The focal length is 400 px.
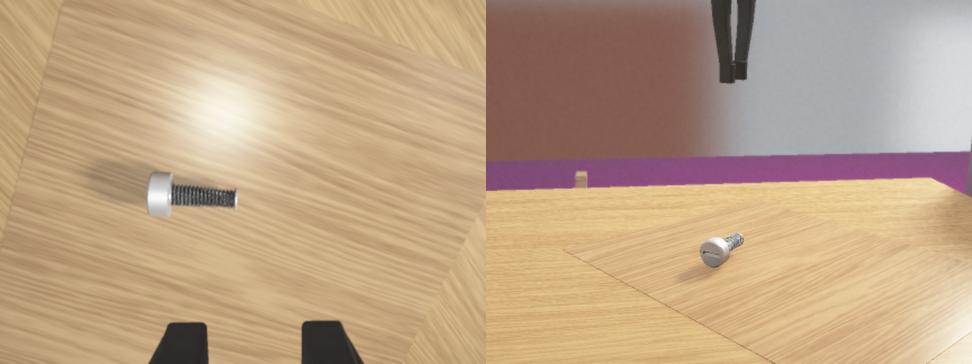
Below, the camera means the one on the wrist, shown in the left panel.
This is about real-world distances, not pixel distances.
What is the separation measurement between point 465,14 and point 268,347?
0.276m

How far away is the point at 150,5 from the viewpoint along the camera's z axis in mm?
258

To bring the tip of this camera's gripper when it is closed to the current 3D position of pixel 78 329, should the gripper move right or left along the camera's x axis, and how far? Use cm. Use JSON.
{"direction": "left", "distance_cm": 12.9}

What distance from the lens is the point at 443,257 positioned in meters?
0.303

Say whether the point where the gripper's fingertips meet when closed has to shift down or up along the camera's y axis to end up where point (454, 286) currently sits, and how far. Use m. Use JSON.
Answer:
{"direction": "down", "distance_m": 0.041}

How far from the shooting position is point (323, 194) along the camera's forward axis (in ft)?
0.949

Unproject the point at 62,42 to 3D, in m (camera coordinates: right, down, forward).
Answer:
(-0.117, -0.091, 0.262)

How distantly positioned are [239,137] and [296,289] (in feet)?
0.405

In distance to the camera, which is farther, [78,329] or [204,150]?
[78,329]

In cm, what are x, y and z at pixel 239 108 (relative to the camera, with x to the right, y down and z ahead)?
(-0.2, -5.0, 27.4)

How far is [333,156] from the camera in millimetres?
283

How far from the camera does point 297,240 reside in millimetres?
296

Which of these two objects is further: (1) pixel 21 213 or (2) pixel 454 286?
(2) pixel 454 286

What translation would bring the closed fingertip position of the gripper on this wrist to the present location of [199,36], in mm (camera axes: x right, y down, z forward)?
(-31, -136, 166)

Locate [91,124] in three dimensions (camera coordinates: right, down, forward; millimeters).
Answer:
(-103, -39, 274)

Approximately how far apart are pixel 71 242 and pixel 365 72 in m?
0.240

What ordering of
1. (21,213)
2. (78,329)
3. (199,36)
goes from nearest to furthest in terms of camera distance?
(199,36)
(21,213)
(78,329)

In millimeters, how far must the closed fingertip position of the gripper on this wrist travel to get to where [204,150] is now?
196

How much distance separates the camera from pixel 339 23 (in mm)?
264

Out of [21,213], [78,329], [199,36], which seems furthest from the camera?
[78,329]

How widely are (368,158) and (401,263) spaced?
0.086 metres

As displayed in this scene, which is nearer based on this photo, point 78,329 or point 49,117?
point 49,117

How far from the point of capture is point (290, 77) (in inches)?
10.65

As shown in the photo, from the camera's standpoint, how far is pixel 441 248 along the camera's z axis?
0.987ft

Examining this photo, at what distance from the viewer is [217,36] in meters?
0.263

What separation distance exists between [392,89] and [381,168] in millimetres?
55
